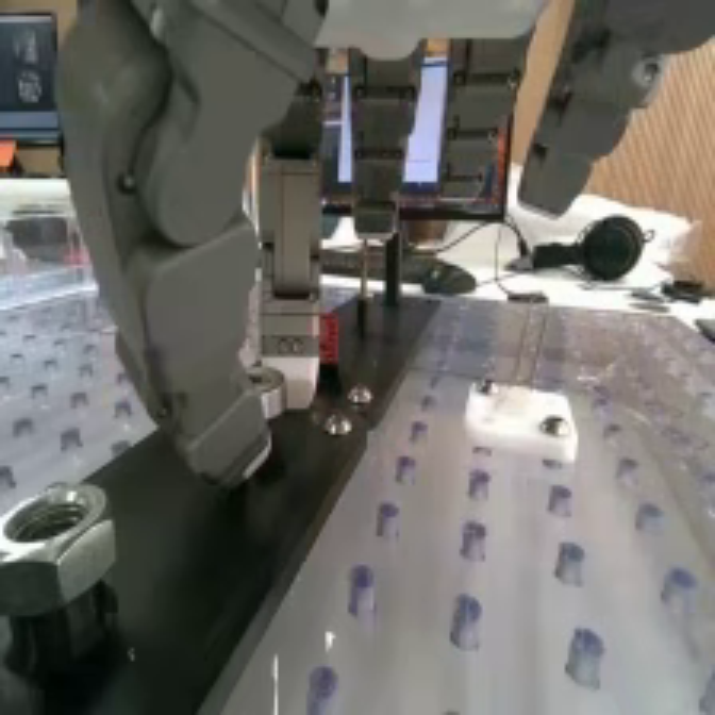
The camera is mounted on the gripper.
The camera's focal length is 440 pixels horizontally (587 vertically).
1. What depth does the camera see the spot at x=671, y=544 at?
About 0.116 m
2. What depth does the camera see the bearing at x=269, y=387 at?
About 0.138 m
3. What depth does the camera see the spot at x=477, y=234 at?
About 1.165 m
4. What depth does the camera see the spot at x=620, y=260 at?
About 0.826 m
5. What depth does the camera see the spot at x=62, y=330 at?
About 0.274 m
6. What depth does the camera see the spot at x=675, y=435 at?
About 0.169 m
